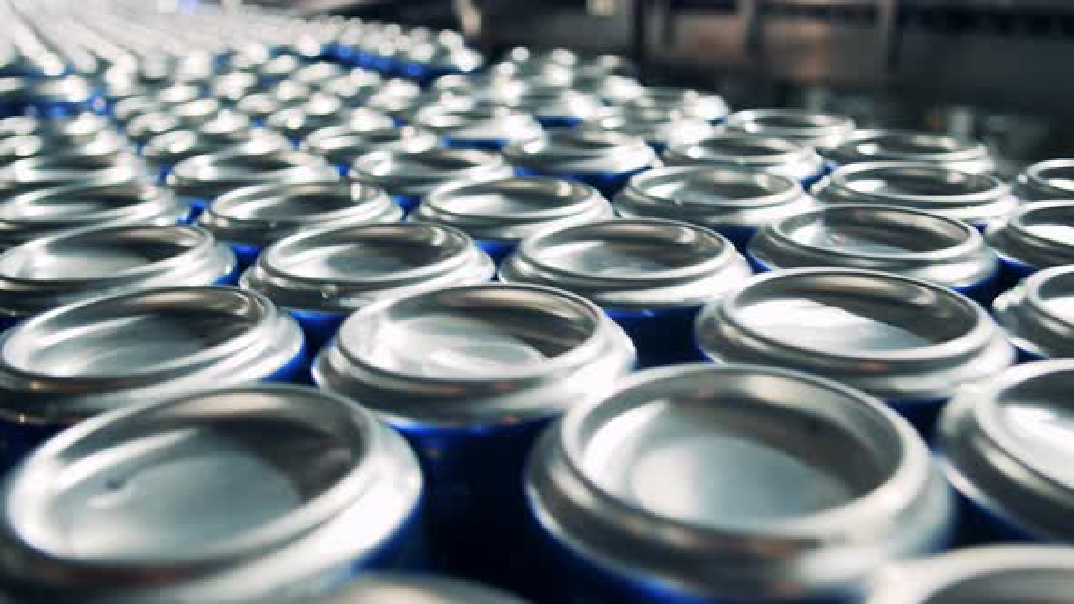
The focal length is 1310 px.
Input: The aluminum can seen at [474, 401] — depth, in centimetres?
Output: 24.3 centimetres
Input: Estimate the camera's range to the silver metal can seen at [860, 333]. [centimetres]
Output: 28.4 centimetres
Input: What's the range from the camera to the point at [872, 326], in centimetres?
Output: 28.6 centimetres
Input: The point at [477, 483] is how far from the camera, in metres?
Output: 0.243 metres
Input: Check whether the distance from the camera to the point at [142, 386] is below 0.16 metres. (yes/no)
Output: No
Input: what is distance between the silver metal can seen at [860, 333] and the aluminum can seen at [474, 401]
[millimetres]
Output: 92 millimetres
